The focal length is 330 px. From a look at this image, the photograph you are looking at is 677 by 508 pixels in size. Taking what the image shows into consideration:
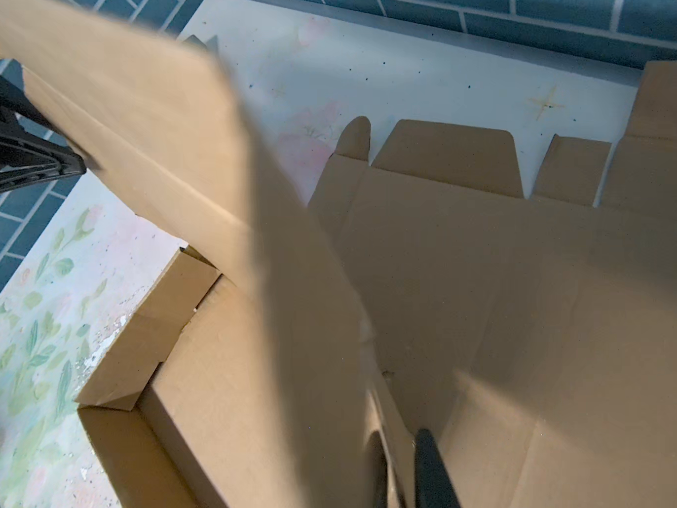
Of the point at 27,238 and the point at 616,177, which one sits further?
the point at 27,238

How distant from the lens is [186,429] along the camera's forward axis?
364 mm

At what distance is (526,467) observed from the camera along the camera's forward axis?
7.91 inches

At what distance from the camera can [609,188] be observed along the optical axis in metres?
0.220

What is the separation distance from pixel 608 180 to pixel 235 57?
53.2cm

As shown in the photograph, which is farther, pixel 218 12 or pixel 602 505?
pixel 218 12

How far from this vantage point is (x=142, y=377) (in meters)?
0.401

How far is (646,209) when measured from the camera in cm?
20.4

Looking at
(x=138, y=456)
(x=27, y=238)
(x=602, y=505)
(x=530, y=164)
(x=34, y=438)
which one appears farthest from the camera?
(x=27, y=238)

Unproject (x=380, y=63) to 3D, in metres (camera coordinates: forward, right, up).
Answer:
(0.386, 0.052, 0.206)

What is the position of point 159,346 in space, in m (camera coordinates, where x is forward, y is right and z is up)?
(0.397, -0.186, -0.093)

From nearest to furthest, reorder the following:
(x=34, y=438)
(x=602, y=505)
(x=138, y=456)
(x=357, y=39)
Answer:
(x=602, y=505) < (x=138, y=456) < (x=357, y=39) < (x=34, y=438)

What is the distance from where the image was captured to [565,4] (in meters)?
0.258

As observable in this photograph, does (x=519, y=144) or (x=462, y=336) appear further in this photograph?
(x=519, y=144)

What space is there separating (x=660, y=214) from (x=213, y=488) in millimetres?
422

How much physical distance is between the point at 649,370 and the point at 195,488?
384mm

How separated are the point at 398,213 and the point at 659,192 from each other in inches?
7.90

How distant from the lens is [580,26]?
0.864ft

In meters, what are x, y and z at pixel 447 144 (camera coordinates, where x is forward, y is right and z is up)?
(0.288, 0.100, 0.092)

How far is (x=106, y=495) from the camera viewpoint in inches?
15.63

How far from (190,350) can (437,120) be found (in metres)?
0.347

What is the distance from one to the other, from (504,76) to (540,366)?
248 mm

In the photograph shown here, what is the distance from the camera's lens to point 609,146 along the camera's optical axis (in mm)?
224
